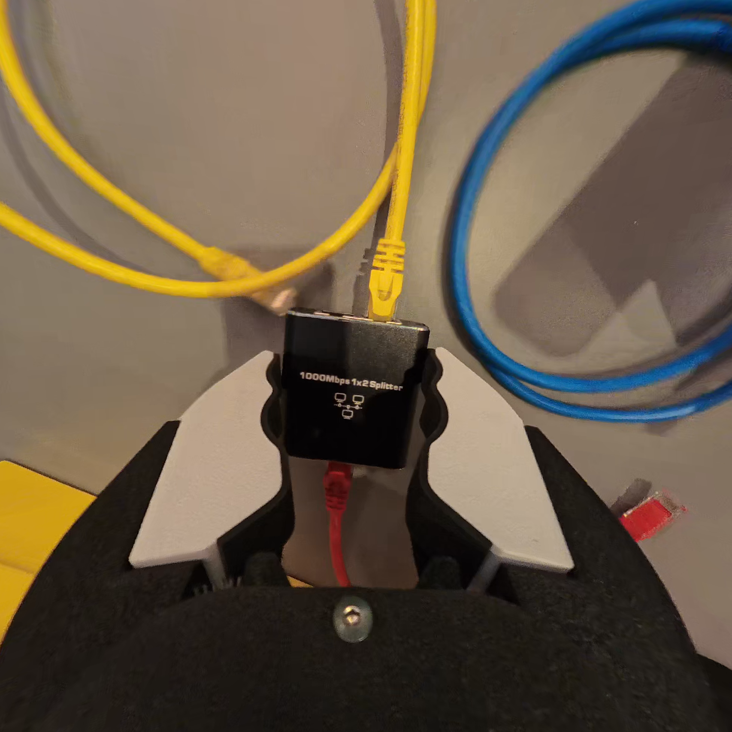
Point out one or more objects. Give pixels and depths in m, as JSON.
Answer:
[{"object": "grey counter", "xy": [168, 143], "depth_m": 0.138}]

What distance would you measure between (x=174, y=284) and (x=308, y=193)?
0.211ft

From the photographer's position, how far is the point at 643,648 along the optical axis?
50mm

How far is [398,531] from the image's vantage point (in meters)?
0.188

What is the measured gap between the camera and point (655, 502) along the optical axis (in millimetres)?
170

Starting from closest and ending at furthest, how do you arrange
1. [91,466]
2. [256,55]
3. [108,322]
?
[256,55] → [108,322] → [91,466]

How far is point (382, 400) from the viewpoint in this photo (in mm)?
129

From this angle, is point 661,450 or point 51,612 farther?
point 661,450

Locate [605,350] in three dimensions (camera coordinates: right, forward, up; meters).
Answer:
(0.107, 0.159, 0.006)

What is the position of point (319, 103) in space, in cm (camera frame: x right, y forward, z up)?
(-1.8, 13.4, 9.9)

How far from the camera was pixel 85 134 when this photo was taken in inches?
5.39

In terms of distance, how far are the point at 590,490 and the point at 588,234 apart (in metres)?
0.116

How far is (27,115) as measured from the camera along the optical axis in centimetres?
12.7

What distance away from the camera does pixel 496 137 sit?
0.132m

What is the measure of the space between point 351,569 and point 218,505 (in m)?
0.158

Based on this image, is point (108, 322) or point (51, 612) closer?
point (51, 612)

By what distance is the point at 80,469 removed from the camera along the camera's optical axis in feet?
0.590

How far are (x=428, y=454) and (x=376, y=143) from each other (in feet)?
0.399
